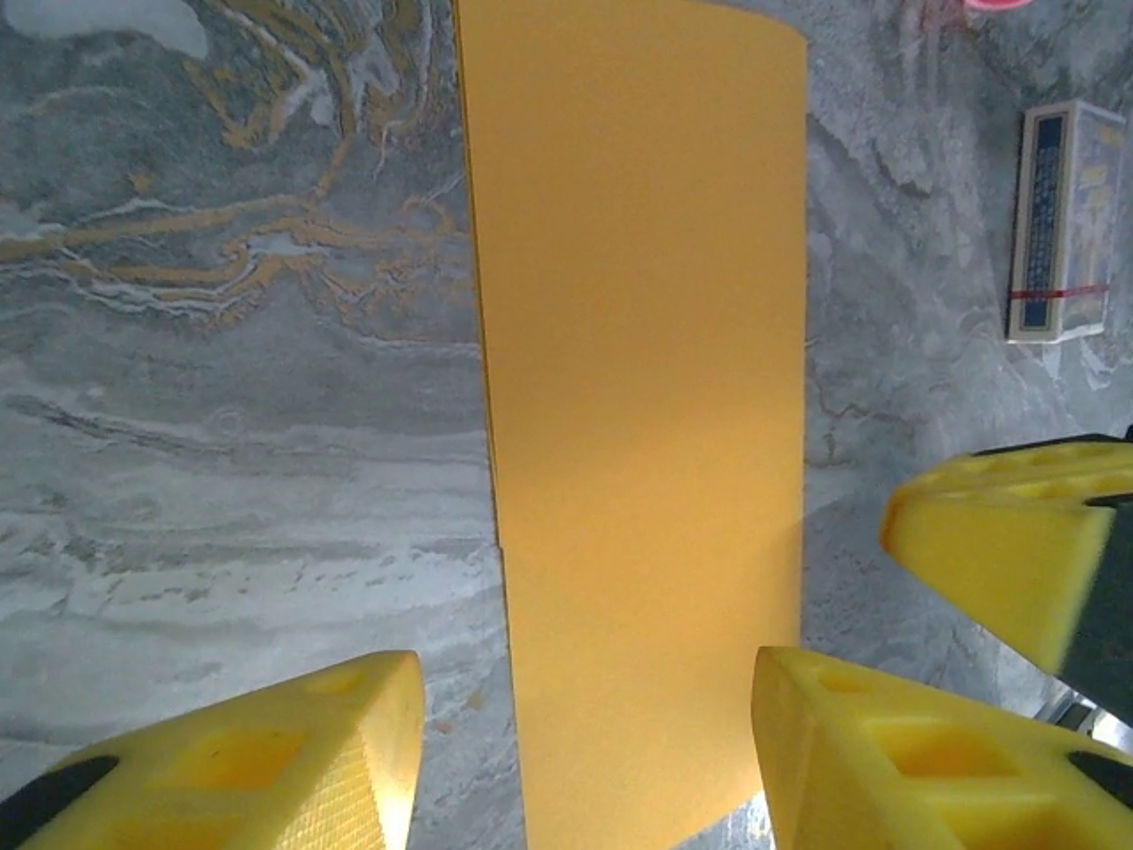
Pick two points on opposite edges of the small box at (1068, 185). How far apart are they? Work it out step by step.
Physical size ≈ 8.7 cm
Edges: (1054, 341), (1077, 101)
Apparent size = √((1077 − 1054)² + (341 − 101)²) = 241 px
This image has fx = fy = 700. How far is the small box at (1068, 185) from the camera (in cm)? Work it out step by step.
Distance from the camera = focal length × physical size ÷ apparent size = 700 × 8.7 ÷ 241 = 25.3 cm
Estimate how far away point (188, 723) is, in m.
0.071
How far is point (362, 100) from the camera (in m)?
0.108
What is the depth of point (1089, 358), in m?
0.354
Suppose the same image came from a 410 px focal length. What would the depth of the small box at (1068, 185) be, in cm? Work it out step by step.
Distance from the camera = focal length × physical size ÷ apparent size = 410 × 8.7 ÷ 241 = 14.8 cm
